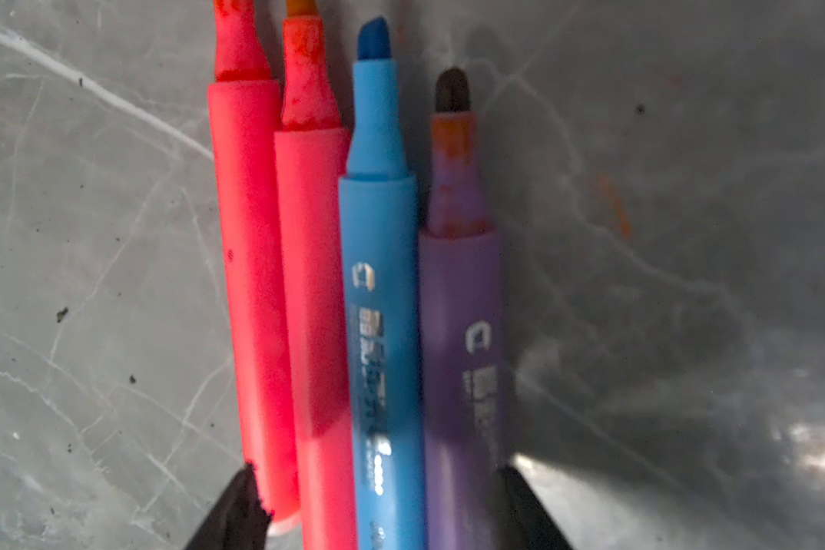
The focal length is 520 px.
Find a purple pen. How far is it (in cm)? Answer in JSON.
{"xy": [463, 357], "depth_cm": 9.2}
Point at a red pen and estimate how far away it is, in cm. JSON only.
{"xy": [315, 136], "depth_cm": 9.7}
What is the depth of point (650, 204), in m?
0.09
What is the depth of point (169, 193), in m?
0.13
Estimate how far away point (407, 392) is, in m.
0.10
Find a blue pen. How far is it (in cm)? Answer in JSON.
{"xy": [376, 187], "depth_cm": 9.2}
